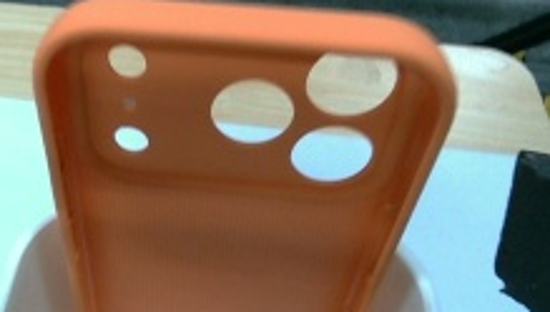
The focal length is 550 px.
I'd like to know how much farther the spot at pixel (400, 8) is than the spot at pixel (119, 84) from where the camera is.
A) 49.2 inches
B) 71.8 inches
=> A
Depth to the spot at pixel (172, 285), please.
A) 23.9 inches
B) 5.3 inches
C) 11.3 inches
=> B
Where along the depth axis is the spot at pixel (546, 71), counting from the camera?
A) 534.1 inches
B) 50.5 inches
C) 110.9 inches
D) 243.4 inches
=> B
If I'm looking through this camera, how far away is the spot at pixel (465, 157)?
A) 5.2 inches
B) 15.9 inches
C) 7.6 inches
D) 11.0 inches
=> D
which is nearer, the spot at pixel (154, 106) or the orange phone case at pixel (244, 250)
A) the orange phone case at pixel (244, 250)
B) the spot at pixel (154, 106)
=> B
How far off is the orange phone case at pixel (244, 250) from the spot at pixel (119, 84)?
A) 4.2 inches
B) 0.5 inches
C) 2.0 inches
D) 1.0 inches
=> C
